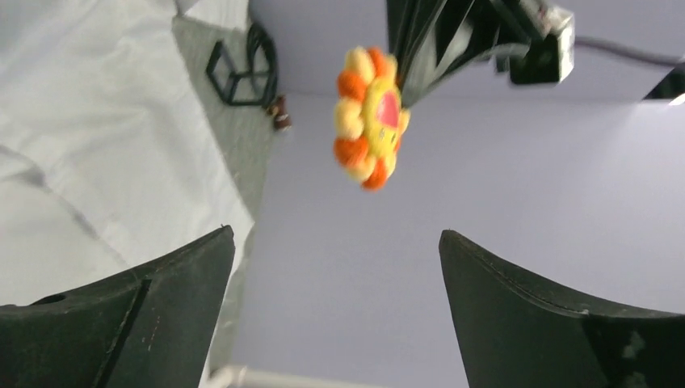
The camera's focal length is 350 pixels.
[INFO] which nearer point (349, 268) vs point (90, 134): point (90, 134)
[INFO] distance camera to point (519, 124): 847 millimetres
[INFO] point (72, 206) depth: 301 millimetres
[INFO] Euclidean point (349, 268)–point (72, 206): 516 millimetres
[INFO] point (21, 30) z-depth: 231 millimetres
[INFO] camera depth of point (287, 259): 746 millimetres
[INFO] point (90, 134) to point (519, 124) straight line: 846 millimetres
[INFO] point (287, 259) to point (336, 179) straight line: 209 millimetres
